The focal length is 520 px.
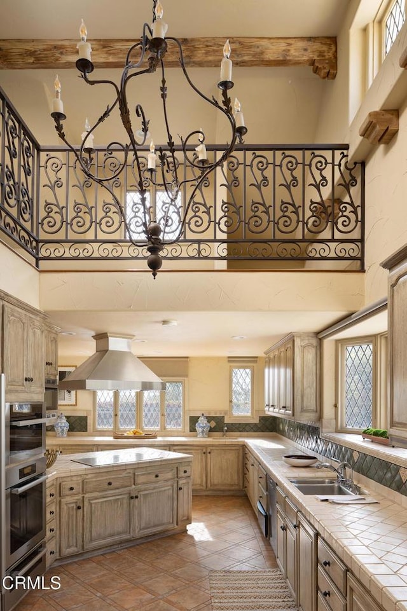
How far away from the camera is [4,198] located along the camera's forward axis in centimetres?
361

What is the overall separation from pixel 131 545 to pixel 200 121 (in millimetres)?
5459

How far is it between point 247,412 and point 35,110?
240 inches

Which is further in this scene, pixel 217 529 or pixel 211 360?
pixel 211 360

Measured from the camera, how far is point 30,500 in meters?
4.12

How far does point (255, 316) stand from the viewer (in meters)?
4.57

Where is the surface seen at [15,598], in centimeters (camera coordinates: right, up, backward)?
(-136, -212, -378)

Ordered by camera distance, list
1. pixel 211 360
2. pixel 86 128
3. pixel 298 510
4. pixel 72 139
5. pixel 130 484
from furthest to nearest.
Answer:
pixel 211 360 → pixel 72 139 → pixel 130 484 → pixel 298 510 → pixel 86 128

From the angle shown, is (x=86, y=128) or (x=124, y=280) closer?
(x=86, y=128)

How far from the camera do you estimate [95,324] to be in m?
5.05

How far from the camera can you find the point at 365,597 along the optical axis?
8.01 ft

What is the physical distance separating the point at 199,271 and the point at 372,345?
1920 mm

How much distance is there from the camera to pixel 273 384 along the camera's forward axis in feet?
24.4

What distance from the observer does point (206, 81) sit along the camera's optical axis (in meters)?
6.55

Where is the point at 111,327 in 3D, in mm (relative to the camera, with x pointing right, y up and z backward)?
(-939, -227, -5340)

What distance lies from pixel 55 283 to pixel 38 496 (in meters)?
1.77

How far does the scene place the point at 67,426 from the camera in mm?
9492

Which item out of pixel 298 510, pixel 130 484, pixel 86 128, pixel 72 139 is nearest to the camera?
pixel 86 128

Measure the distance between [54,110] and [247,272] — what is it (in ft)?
6.98

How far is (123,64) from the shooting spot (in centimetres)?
572

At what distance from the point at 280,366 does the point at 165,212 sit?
425cm

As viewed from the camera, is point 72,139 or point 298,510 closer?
point 298,510

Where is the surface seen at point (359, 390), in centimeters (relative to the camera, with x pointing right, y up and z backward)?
(154, -84, -516)
